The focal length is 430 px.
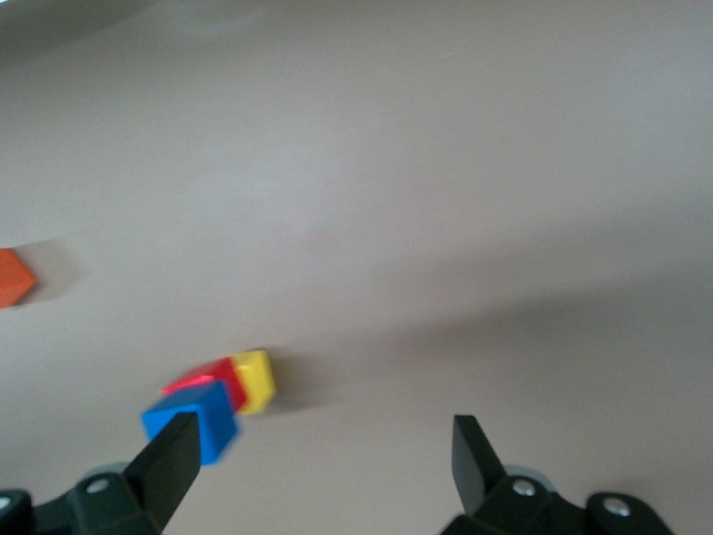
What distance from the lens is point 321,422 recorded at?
18.17 inches

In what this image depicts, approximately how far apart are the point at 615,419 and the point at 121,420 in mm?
531

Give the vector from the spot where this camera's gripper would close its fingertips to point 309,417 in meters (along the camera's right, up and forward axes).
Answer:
(-0.043, -0.099, 0.298)

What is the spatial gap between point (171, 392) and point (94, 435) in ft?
0.708

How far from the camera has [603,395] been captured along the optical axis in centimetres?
42.3

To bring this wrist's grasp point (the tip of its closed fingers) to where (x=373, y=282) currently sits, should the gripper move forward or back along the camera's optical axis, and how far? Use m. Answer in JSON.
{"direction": "forward", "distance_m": 0.271}

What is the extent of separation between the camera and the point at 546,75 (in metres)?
0.390

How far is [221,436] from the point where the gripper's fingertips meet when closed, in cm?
19.7

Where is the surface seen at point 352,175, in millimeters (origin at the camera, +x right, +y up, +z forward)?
(-7, 92, 423)

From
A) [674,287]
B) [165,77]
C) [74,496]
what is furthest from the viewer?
[165,77]

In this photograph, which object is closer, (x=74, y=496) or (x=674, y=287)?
(x=74, y=496)

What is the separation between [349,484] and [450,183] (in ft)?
1.102

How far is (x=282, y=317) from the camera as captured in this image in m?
0.450

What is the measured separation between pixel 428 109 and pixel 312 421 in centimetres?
34.0

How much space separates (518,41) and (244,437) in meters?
0.486

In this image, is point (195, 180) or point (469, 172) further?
point (195, 180)

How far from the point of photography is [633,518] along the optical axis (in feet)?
0.302

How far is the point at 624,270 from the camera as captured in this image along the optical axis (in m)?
0.405

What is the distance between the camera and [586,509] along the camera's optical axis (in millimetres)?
100

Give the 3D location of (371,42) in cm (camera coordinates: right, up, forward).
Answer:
(1.1, 21.3, 40.4)

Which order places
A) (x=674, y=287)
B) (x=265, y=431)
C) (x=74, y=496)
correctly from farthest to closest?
(x=265, y=431) > (x=674, y=287) > (x=74, y=496)

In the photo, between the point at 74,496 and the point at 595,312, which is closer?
the point at 74,496

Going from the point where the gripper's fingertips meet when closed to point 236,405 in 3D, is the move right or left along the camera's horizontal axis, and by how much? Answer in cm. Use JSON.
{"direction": "left", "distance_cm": 9.3}

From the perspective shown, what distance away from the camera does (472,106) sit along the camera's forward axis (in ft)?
1.317

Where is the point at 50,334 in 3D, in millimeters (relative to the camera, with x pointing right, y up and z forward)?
(-351, -75, 485)

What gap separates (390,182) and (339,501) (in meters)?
0.347

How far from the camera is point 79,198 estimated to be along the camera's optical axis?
459 millimetres
